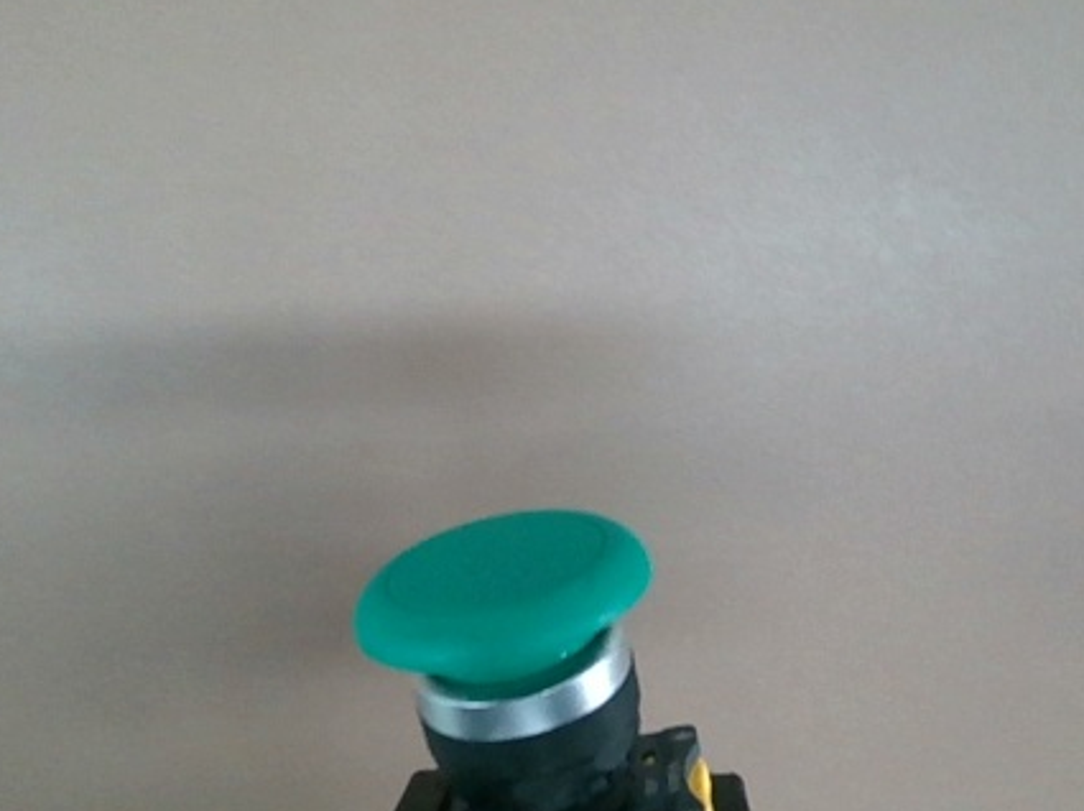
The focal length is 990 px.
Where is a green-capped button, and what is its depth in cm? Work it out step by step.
Location: (490, 600)
Opposite edges: (363, 647), (644, 553)
Size in the image = sqrt((644 - 363)^2 + (647 - 553)^2) = 296 px
Actual size: about 3.8 cm
Depth = focal length * actual size / size in the image = 990 * 3.8 / 296 = 12.7 cm
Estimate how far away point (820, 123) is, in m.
0.342
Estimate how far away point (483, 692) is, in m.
0.120
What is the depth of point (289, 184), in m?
0.344
